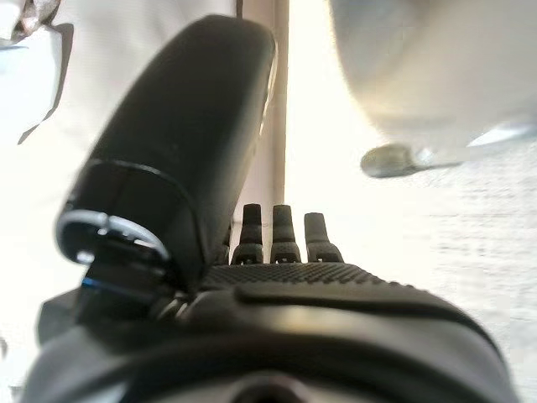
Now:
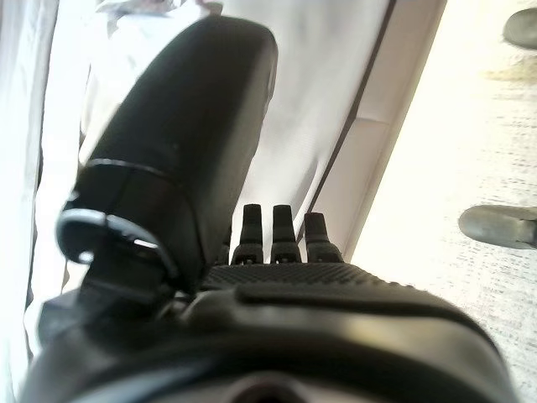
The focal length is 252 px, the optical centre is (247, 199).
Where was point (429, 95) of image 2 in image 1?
[309, 63]
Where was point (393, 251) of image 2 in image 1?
[324, 206]
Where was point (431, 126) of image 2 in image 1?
[319, 89]
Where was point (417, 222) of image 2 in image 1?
[334, 175]
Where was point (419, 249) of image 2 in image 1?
[343, 197]
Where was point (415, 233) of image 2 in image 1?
[336, 185]
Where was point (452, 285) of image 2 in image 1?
[377, 218]
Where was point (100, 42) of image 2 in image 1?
out of view
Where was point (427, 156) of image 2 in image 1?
[324, 116]
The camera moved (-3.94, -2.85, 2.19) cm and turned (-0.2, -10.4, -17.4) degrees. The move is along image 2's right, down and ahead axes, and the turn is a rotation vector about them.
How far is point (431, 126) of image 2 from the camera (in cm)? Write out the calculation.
Match in image 1: (319, 89)
Lens distortion: small
Without the rotation = (319, 89) rotated by (0.2, 10.4, 17.4) degrees = (405, 115)
Disparity in x = 405 − 431 = -26 px
Pixels from centre = 405 − 247 = 158 px
Depth = (focal length × move right − pixels from centre × move ahead) / disparity = (252 × (-3.94) − 158 × 2.19) / (-26) = (-992.88 − 346.02) / (-26) = -1338.9 / (-26) = 51.5 cm
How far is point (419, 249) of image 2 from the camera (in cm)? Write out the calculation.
Match in image 1: (343, 197)
Lens distortion: small
Without the rotation = (343, 197) rotated by (0.2, 10.4, 17.4) degrees = (395, 235)
Disparity in x = 395 − 419 = -24 px
Pixels from centre = 395 − 247 = 148 px
Depth = (focal length × move right − pixels from centre × move ahead) / disparity = (252 × (-3.94) − 148 × 2.19) / (-24) = (-992.88 − 324.12) / (-24) = -1317 / (-24) = 54.9 cm
